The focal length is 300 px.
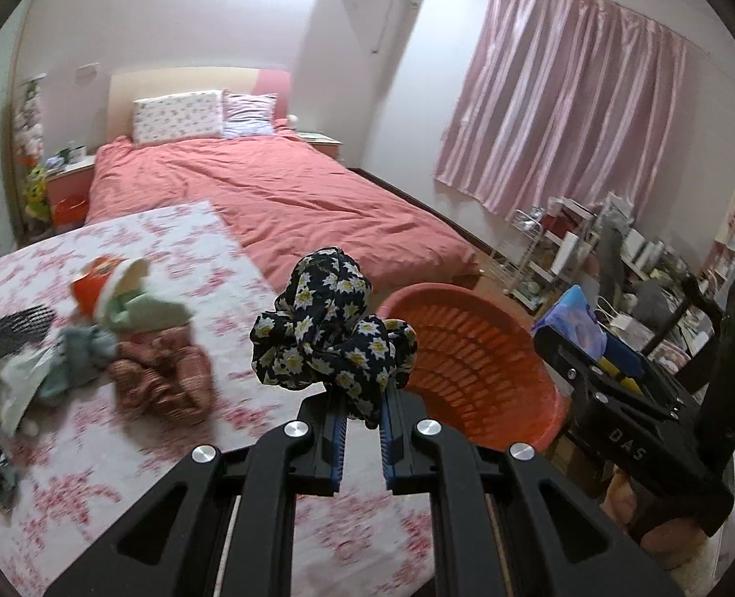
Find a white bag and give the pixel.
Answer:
(17, 378)

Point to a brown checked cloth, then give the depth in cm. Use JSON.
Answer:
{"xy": [164, 373], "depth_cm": 18.4}

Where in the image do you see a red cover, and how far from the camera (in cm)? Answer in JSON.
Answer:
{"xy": [277, 192], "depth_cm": 120.4}

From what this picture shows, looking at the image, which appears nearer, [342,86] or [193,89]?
[193,89]

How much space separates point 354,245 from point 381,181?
2446 mm

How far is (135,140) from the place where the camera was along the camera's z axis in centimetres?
131.3

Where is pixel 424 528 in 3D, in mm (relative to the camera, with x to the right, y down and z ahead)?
(41, 166, 169)

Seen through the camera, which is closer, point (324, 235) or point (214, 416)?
point (214, 416)

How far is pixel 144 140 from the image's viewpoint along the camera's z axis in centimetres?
135.2

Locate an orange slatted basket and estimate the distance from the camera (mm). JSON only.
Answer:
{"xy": [463, 359], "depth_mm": 499}

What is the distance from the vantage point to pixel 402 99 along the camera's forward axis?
2590 millimetres

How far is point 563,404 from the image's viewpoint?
30.9cm

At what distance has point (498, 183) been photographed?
84.28 inches

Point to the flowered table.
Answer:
[120,442]

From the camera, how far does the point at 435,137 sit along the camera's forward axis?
2495mm

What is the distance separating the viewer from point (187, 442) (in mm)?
172

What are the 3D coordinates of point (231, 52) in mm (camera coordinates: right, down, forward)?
(-1032, -1879, 1554)

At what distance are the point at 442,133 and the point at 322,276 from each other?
2.856m

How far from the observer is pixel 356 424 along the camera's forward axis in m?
0.229

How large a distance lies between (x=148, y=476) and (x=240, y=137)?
2207 mm

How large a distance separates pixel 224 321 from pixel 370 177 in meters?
3.247

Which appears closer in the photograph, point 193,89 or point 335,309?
point 335,309
